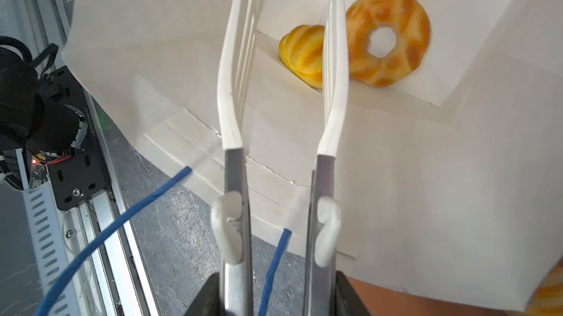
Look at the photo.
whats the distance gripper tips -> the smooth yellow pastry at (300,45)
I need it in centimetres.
25.9

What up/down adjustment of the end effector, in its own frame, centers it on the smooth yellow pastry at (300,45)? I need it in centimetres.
5.2 up

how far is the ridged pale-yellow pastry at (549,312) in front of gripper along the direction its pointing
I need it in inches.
3.1

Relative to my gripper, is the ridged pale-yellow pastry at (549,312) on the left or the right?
right

